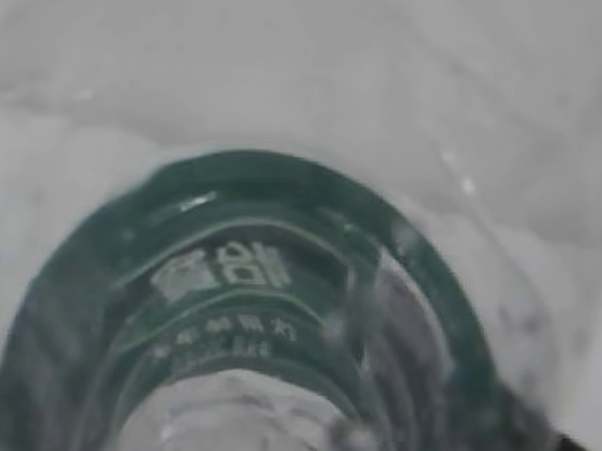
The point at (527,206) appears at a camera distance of 441 millimeters.
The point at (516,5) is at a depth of 412 millimeters.
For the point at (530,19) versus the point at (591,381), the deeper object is the point at (530,19).
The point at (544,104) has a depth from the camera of 435 millimeters.
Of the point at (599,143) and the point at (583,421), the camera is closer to the point at (583,421).
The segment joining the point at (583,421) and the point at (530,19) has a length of 207 millimeters.
